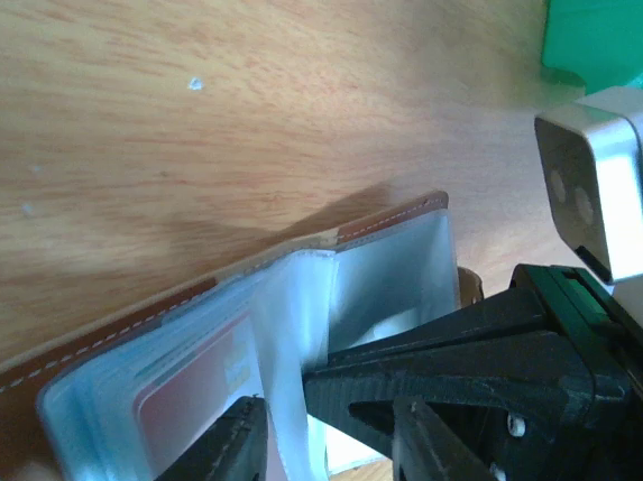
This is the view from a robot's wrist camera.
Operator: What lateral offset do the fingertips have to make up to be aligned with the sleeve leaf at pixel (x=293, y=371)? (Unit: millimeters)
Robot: Left by 11 millimeters
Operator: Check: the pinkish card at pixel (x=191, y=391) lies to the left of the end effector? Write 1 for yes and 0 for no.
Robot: 1
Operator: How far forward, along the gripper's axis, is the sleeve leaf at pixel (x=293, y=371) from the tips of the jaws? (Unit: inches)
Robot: 1.3 inches
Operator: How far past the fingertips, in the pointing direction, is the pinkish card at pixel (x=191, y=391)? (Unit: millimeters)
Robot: 10 millimeters
